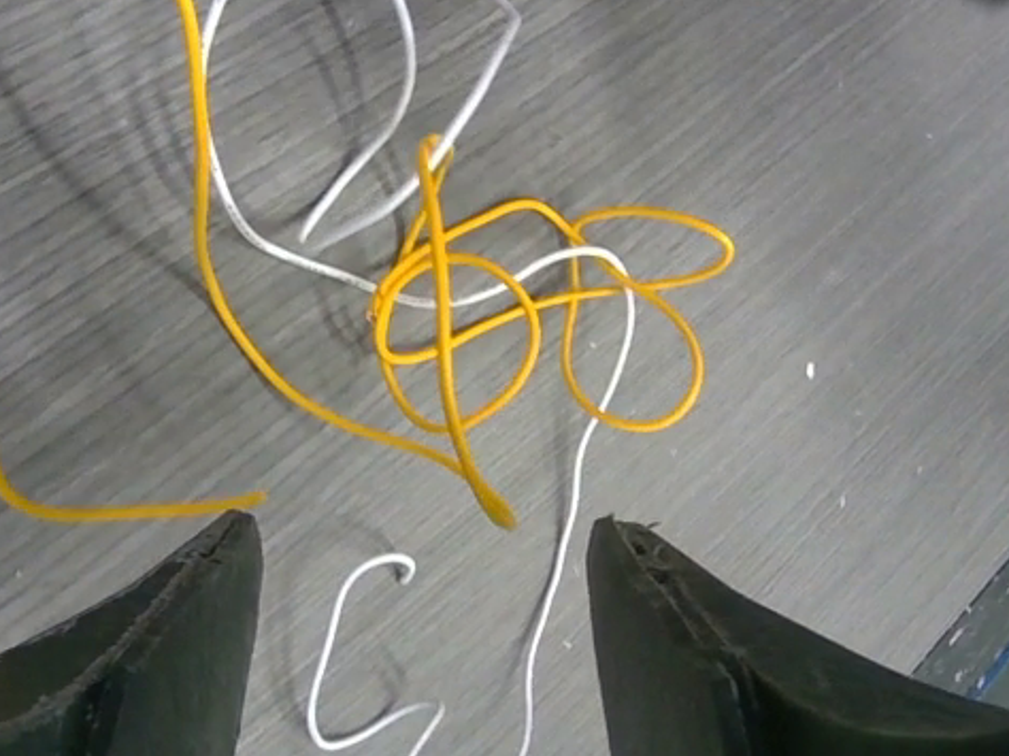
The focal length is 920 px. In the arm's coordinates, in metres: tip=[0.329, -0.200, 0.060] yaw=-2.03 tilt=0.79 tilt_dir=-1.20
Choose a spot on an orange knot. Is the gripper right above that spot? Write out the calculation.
Orange knot: at (509, 309)
Spot straight below the gripper: (300, 445)
Gap right in the picture ~ 0.052 m
Gap up in the picture ~ 0.023 m
Picture right, in the arm's axes = (cos(yaw), sin(yaw)) = (cos(-2.03), sin(-2.03)) = (-0.443, -0.896)
Picture up, in the arm's axes = (-sin(yaw), cos(yaw)) = (0.896, -0.443)
Move = gap right * picture right + gap up * picture up = 0.052 * (-0.443, -0.896) + 0.023 * (0.896, -0.443) = (-0.002, -0.057) m
Target = tip + move = (0.329, -0.200) + (-0.002, -0.057) = (0.327, -0.257) m
Distance to move = sqrt((-0.002)**2 + (-0.057)**2) = 0.057 m
Lined up (within 0.02 m)? 0.057 >= 0.02, so no
